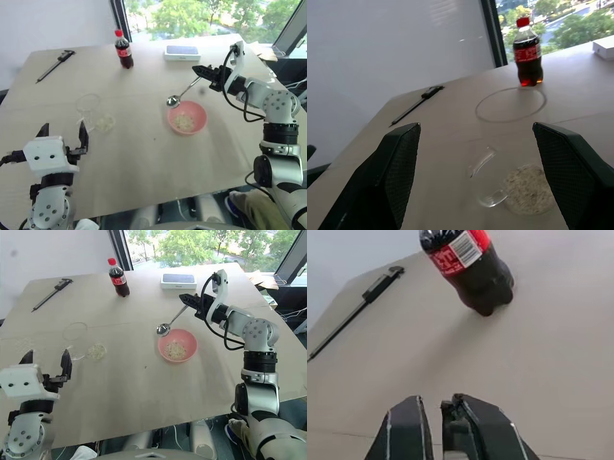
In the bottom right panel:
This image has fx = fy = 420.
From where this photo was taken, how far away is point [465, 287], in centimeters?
roughly 42.9 cm
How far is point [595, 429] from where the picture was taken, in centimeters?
roughly 27.6 cm
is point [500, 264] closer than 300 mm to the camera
no
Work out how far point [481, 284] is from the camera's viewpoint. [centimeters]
roughly 42.9 cm
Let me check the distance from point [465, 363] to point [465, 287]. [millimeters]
roughly 77 mm
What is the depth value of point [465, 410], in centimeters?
roughly 8.4 cm
